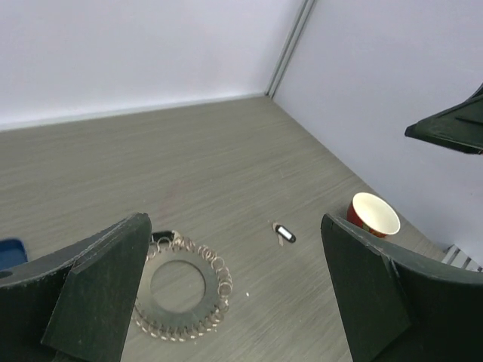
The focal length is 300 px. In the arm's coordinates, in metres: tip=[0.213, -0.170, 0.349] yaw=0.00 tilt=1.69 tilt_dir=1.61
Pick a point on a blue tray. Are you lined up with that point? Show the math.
Blue tray: pixel (12, 250)
Where the gripper would land if lowered vertically: below the image
Error right in the image ≈ -0.237 m
Error up in the image ≈ 0.145 m
Image right, in the arm's axes = (cos(yaw), sin(yaw)) = (cos(0.00), sin(0.00)) = (1.000, 0.000)
Image up, in the arm's axes = (-sin(yaw), cos(yaw)) = (0.000, 1.000)
Move = error right × image right + error up × image up = -0.237 × (1.000, 0.000) + 0.145 × (0.000, 1.000) = (-0.237, 0.145) m
Target = tip + move = (0.213, -0.170) + (-0.237, 0.145) = (-0.024, -0.025) m
Distance to move = √((-0.237)² + 0.145²) = 0.278 m
Lined up (within 0.02 m)? 0.278 ≥ 0.02, so no
